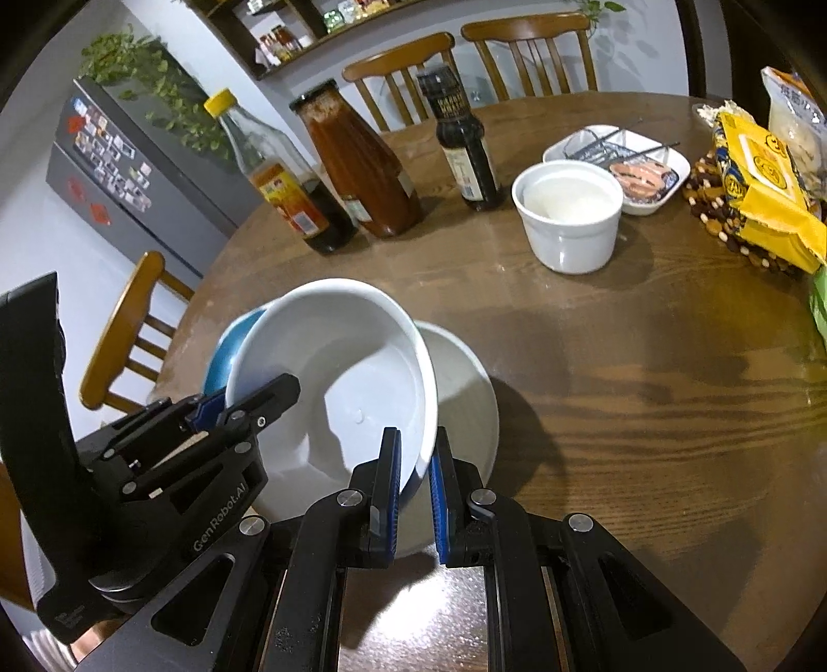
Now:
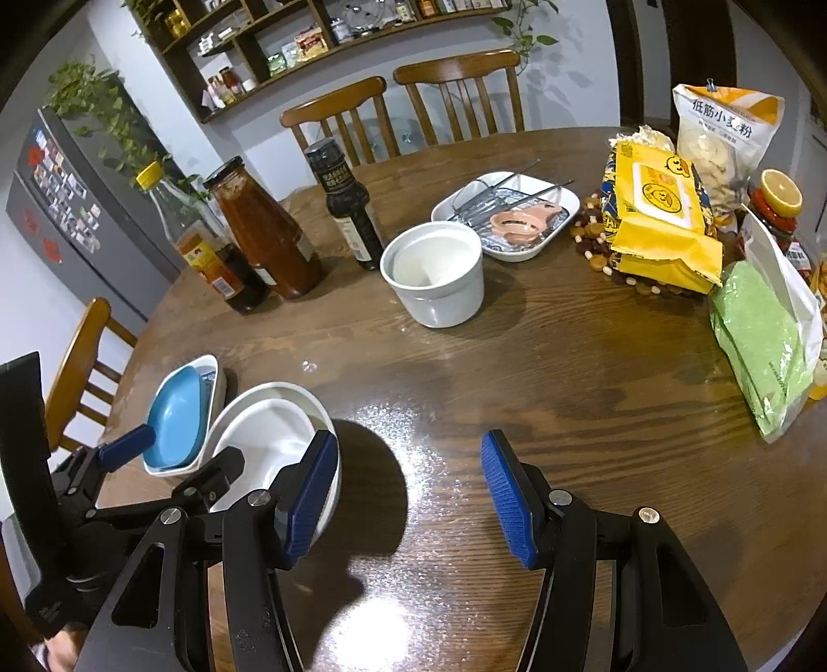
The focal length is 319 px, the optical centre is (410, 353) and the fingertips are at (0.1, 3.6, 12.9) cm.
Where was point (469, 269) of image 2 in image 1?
[614, 212]
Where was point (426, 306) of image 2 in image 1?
[557, 249]
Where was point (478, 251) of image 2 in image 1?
[617, 194]
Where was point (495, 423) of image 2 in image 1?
[635, 381]
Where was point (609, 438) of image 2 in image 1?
[736, 407]
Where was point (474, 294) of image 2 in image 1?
[609, 241]
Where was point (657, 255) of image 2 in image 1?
[777, 226]
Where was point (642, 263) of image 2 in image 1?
[762, 232]
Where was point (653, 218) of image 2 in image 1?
[772, 190]
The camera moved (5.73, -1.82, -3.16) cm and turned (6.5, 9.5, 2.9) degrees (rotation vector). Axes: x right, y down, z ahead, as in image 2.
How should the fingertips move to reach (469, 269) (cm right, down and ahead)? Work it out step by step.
Same point in image 1: (614, 212)
Lens distortion: too large to triangulate
Estimated depth: about 22.4 cm
Right of the camera: about 4.3 cm
Down from the camera: about -6.1 cm
From the fingertips = (right, down, depth) - fingertips = (4.3, -6.1, 22.4) - (0.1, 3.6, 12.9) = (4.2, -9.7, 9.5) cm
Is that point where the fingertips would close? no
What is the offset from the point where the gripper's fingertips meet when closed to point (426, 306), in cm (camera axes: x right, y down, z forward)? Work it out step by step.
Same point in image 1: (557, 249)
Lens distortion: too large to triangulate
Estimated depth: about 24.7 cm
Right of the camera = (x - centre x) * depth / focal length = (426 - 410) * 24.7 / 319 = 1.2 cm
Down from the camera = (y - centre y) * depth / focal length = (306 - 353) * 24.7 / 319 = -3.6 cm
From the fingertips = (right, down, depth) - fingertips = (1.2, -3.6, 24.7) - (0.1, 3.6, 12.9) = (1.1, -7.2, 11.8) cm
Is that point where the fingertips would close? no
